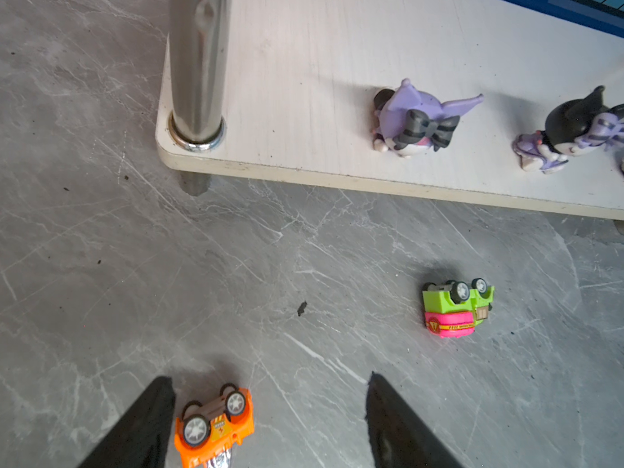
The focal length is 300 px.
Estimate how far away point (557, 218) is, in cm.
31.2
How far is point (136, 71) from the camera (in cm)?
24.4
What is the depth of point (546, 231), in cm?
30.2
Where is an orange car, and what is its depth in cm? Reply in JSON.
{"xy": [216, 425], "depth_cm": 15.8}
